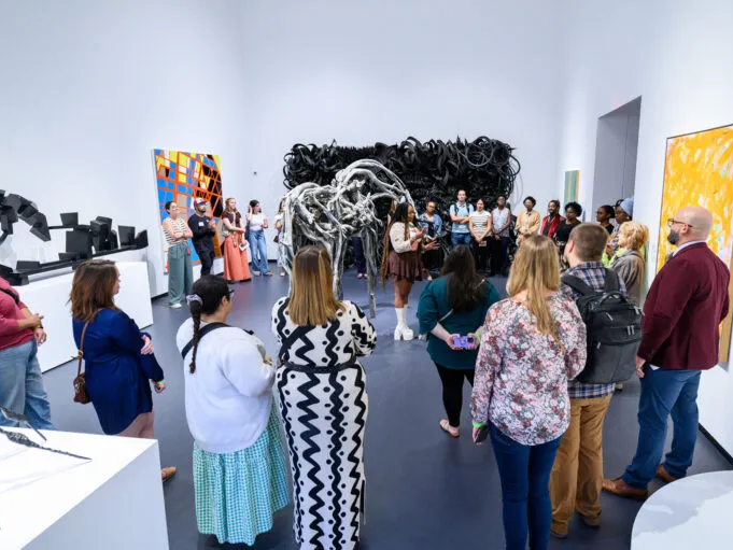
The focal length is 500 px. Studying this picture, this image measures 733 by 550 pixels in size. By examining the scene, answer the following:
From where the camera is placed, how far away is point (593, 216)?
23.3 feet

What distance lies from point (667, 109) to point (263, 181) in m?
8.96

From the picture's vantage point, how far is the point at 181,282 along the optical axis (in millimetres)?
7606

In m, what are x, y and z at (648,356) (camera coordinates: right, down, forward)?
(1.50, 0.43, 2.60)

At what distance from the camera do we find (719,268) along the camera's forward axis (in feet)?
8.43

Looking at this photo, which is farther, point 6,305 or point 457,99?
point 457,99

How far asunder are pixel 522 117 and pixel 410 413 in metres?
8.53

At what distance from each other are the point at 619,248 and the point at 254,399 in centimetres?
347

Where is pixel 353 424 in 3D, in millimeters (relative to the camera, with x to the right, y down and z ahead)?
(-57, 669, 2221)

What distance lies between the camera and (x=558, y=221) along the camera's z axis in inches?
293

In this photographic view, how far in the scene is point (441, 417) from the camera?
12.8ft

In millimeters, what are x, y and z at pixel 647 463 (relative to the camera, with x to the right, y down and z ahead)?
(1562, 1047, 2722)

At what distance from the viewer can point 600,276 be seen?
2.35 metres

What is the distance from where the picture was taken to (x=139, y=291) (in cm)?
641

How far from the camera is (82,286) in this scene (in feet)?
8.42

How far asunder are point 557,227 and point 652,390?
15.5 ft

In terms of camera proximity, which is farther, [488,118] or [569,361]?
[488,118]

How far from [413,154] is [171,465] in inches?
313

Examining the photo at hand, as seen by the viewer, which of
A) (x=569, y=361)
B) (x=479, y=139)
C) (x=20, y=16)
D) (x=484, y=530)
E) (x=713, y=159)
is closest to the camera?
(x=569, y=361)

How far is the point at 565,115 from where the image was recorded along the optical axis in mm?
9499

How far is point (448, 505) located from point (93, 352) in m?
2.12

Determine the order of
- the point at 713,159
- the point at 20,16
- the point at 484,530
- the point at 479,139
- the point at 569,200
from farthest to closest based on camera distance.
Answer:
the point at 479,139 > the point at 569,200 > the point at 20,16 > the point at 713,159 > the point at 484,530

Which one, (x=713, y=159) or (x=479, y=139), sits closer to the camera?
(x=713, y=159)
